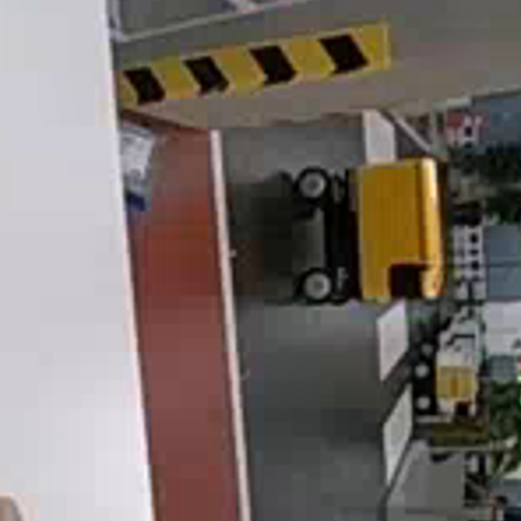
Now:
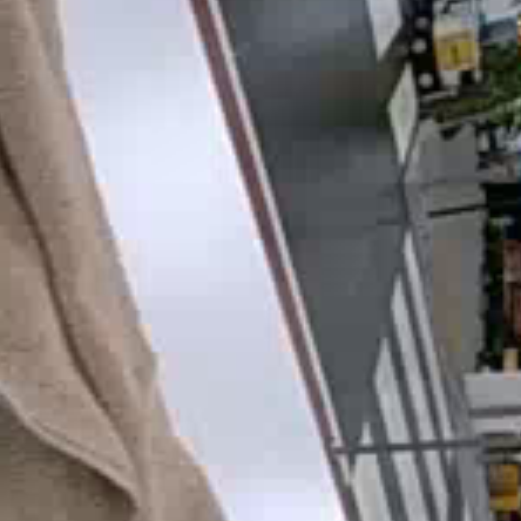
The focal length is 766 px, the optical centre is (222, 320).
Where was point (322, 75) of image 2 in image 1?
[323, 395]
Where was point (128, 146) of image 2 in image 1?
out of view
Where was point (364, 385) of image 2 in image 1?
out of view
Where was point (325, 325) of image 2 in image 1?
out of view
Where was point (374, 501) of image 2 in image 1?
out of view
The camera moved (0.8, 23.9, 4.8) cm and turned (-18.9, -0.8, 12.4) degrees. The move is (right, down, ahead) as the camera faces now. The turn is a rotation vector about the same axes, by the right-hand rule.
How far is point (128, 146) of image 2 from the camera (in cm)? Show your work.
Match in image 1: out of view, so can't triangulate
Depth by eye: about 45.1 cm
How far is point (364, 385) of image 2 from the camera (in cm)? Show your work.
Match in image 1: out of view, so can't triangulate
Depth by eye: about 447.2 cm
